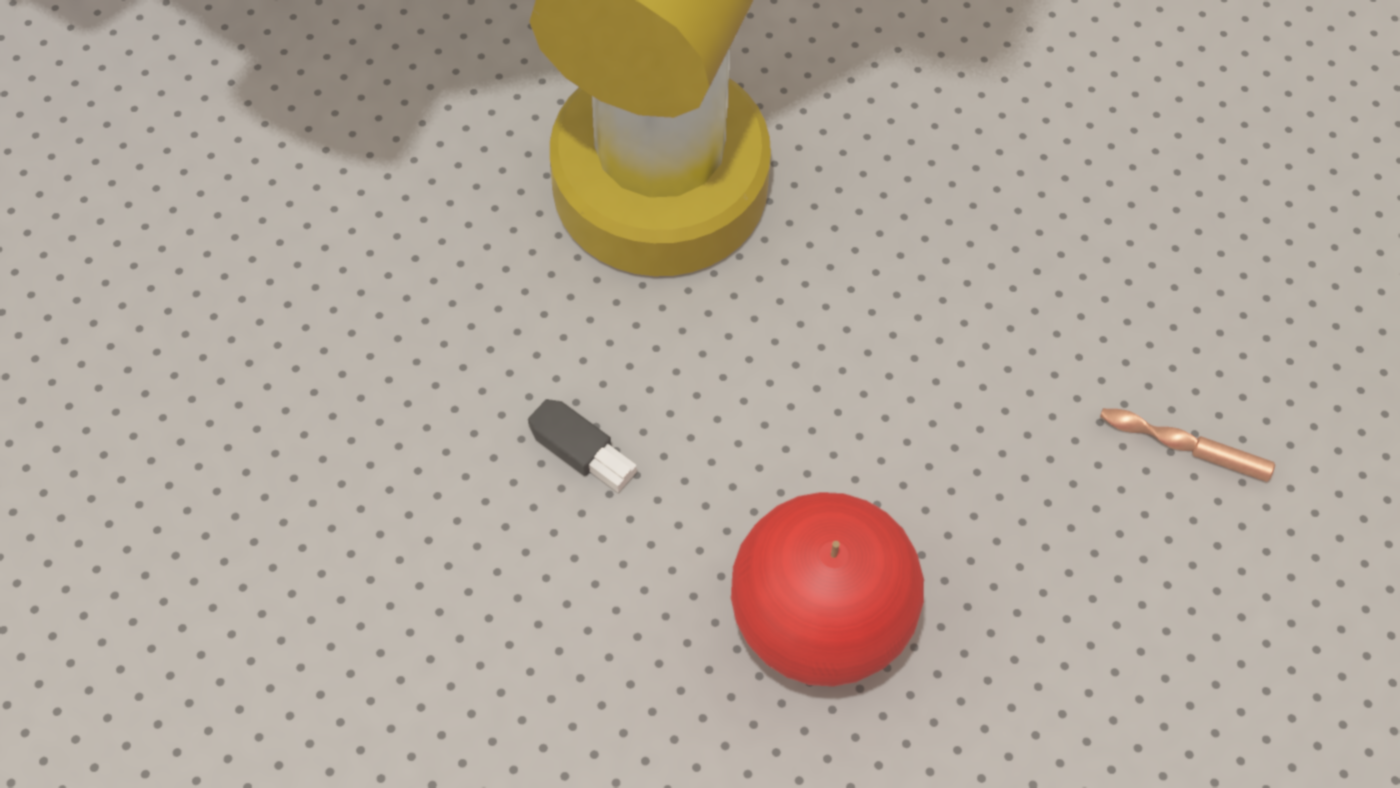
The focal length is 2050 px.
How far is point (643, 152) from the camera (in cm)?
81.6
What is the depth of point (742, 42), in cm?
92.3
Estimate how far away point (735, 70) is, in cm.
91.6
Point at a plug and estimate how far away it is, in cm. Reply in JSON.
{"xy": [579, 443], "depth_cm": 81.9}
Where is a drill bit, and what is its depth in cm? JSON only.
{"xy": [1193, 444], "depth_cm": 82.9}
